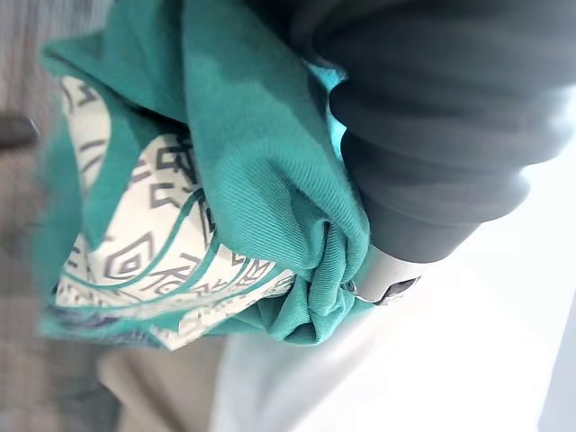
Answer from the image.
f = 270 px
### Depth estimate for the surface at 202,88, please. (Unit: m) Answer in JSON.
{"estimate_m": 0.062}

### Camera distance of the green cloth near 252,162? (Unit: m) Answer in JSON.
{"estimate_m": 0.063}

### Length of the straight line joining the surface at 452,228 and the surface at 474,222? (Unit: m) Answer in JSON.
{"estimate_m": 0.006}

